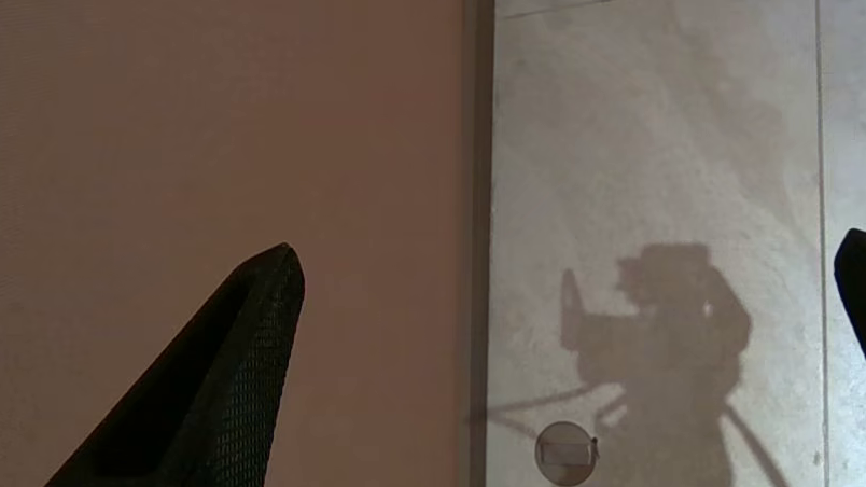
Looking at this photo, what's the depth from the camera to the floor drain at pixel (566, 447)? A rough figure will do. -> around 27 in
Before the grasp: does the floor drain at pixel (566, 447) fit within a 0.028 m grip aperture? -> no
